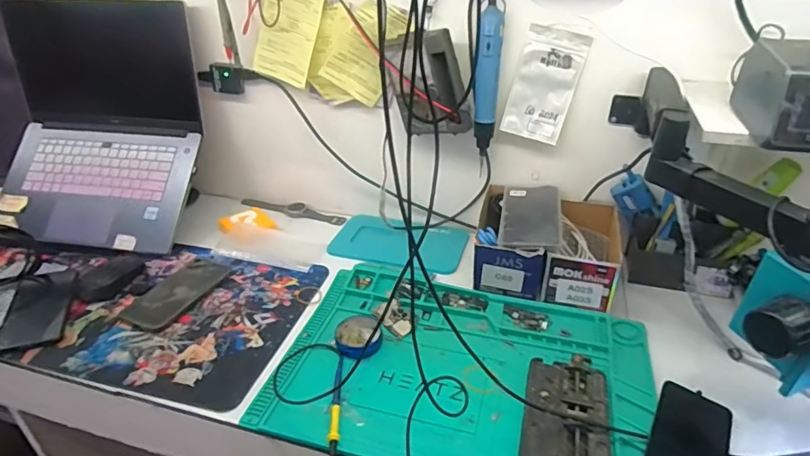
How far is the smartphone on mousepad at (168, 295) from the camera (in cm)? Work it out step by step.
Opposite edges: (133, 325), (220, 263)
Physical span across the view ≈ 16.1 cm
Apparent span = sqrt((220 - 133)^2 + (325 - 263)^2) = 107 px
Focal length ≈ 490 px
Distance from the camera = focal length * physical span / apparent span = 490 * 16.1 / 107 = 73.7 cm
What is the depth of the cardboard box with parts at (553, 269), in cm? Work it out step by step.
Opposite edges: (475, 242), (622, 268)
Physical span across the view ≈ 22.9 cm
Apparent span = sqrt((622 - 475)^2 + (268 - 242)^2) = 149 px
Distance from the camera = focal length * physical span / apparent span = 490 * 22.9 / 149 = 75.3 cm
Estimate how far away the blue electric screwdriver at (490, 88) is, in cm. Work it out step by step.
Opposite edges: (493, 0), (481, 157)
Physical span across the view ≈ 23.7 cm
Apparent span = sqrt((493 - 481)^2 + (157 - 0)^2) = 157 px
Distance from the camera = focal length * physical span / apparent span = 490 * 23.7 / 157 = 74.0 cm
